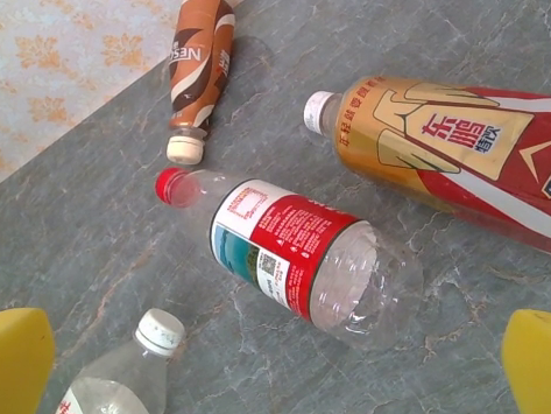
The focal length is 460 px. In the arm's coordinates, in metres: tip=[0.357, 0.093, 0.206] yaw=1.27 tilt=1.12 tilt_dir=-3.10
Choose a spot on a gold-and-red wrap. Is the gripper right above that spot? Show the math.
Gold-and-red wrap: pixel (470, 158)
Going straight down, the gripper lands at: (495, 394)
Error right in the picture: about 0.025 m (measured parallel to the ground, though from here the point appears left of the landing spot)
Error up in the picture: about 0.097 m
Picture right, in the arm's axes = (cos(yaw), sin(yaw)) = (cos(1.27), sin(1.27)) = (0.296, 0.955)
Picture up, in the arm's axes = (-sin(yaw), cos(yaw)) = (-0.955, 0.296)
Move = error right * picture right + error up * picture up = 0.025 * (0.296, 0.955) + 0.097 * (-0.955, 0.296) = (-0.085, 0.053) m
Goal = tip + move = (0.357, 0.093) + (-0.085, 0.053) = (0.272, 0.146) m
Length of the move = sqrt((-0.085)^2 + 0.053^2) = 0.100 m
Lined up (within 0.02 m)? 0.100 >= 0.02, so no
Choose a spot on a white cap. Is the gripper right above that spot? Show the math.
White cap: pixel (185, 151)
Going straight down, the gripper lands at: (495, 394)
Error right in the picture: about -0.209 m
Error up in the picture: about 0.203 m
Picture right, in the arm's axes = (cos(yaw), sin(yaw)) = (cos(1.27), sin(1.27)) = (0.296, 0.955)
Picture up, in the arm's axes = (-sin(yaw), cos(yaw)) = (-0.955, 0.296)
Move = error right * picture right + error up * picture up = -0.209 * (0.296, 0.955) + 0.203 * (-0.955, 0.296) = (-0.256, -0.140) m
Goal = tip + move = (0.357, 0.093) + (-0.256, -0.140) = (0.101, -0.047) m
Length of the move = sqrt((-0.256)^2 + (-0.140)^2) = 0.292 m
Lined up (within 0.02 m)? 0.292 >= 0.02, so no
